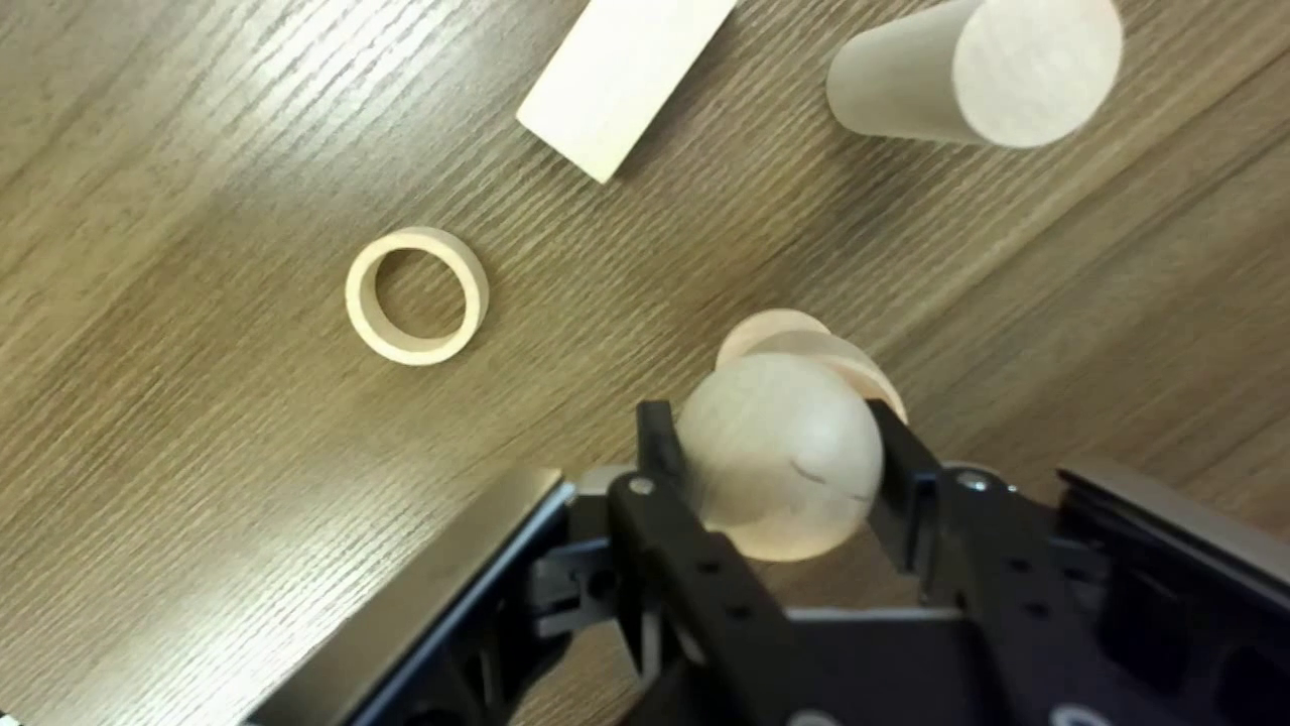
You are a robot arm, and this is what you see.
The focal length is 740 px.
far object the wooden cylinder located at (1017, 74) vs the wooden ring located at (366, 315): The wooden ring.
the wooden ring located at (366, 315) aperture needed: 43 millimeters.
